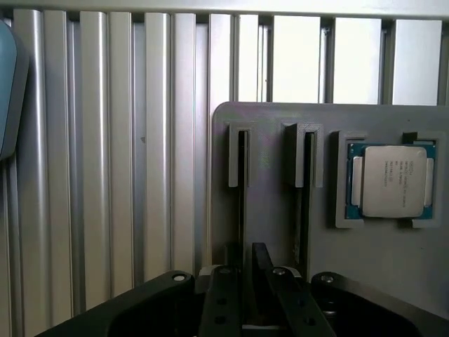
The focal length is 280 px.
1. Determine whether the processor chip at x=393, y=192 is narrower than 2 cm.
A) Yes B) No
B
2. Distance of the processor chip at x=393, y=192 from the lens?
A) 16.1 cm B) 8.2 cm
A
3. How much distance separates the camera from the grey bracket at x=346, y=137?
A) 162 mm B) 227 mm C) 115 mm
A
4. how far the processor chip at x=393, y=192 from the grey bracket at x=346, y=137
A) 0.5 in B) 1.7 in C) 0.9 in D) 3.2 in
B
